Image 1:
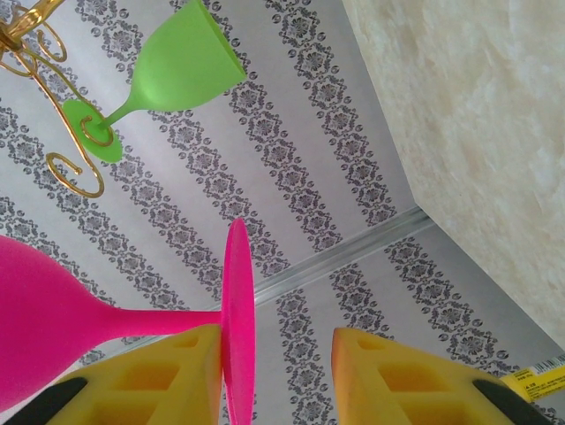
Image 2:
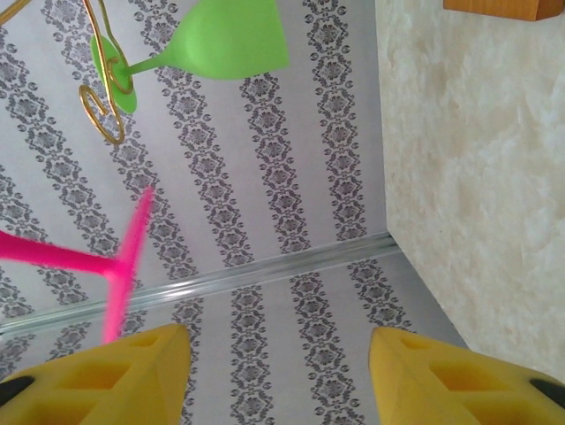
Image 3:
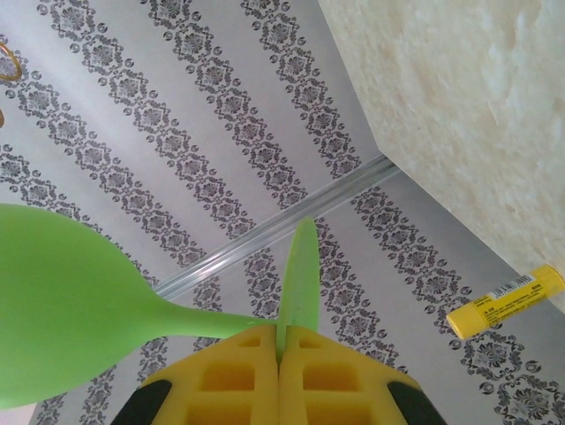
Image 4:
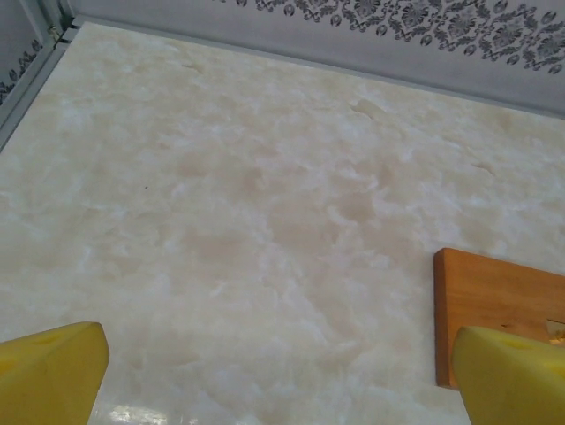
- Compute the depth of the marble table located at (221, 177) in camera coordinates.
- About 35.1 centimetres.
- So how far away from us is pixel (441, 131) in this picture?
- About 42.6 centimetres.
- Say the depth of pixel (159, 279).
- About 29.4 centimetres.
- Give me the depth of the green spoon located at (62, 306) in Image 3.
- About 11.4 centimetres.
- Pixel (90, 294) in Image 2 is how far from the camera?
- About 81.2 centimetres.
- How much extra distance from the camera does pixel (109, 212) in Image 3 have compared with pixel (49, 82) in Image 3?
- About 14.2 centimetres.
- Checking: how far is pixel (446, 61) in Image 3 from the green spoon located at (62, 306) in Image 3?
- About 32.7 centimetres.
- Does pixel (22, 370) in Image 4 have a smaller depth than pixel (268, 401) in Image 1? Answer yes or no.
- Yes.
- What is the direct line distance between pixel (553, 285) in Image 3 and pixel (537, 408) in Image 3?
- About 15.0 centimetres.
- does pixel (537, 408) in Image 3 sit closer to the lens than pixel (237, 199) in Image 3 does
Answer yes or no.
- Yes.
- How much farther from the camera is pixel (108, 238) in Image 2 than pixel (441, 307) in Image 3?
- 25.7 centimetres.
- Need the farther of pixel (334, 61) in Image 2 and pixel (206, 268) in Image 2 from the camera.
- Pixel (206, 268) in Image 2.
